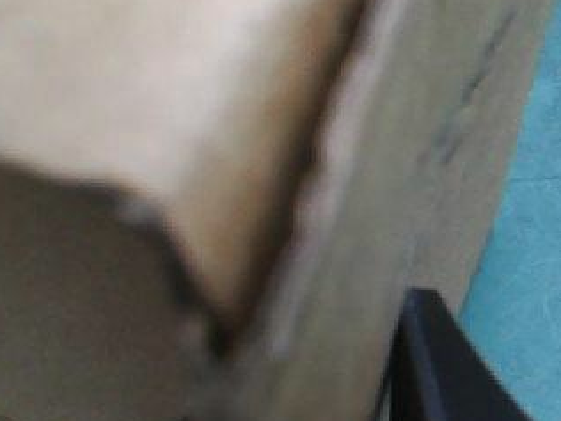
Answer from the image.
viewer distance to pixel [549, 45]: 24.7 cm
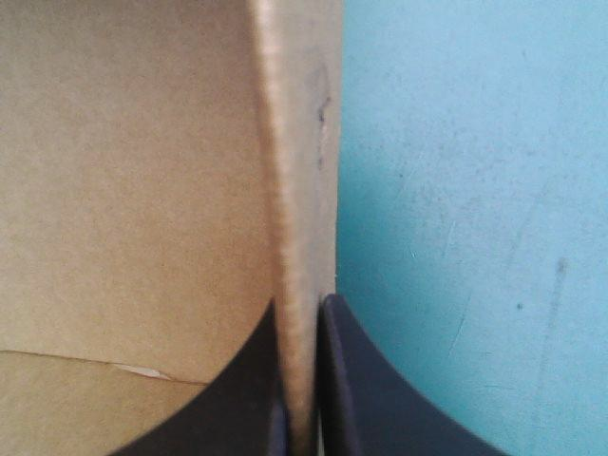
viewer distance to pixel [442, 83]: 33.1 cm
